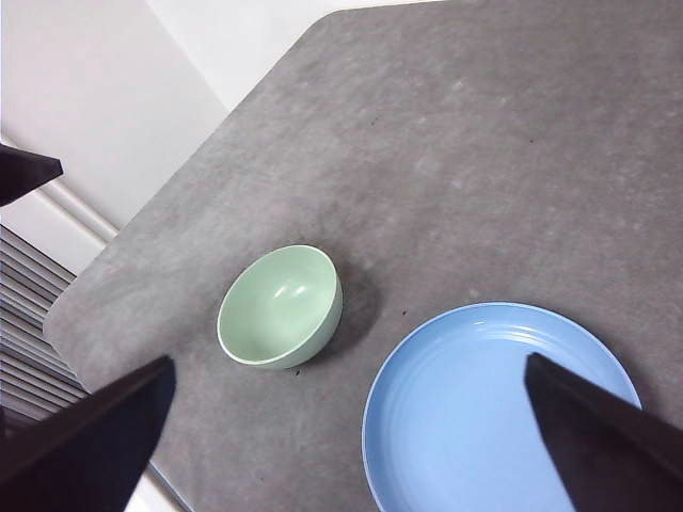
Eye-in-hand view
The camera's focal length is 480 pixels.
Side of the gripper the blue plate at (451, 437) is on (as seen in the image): right
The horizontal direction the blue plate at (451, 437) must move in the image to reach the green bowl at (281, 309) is left.
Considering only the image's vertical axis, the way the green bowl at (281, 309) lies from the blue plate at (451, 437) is up.
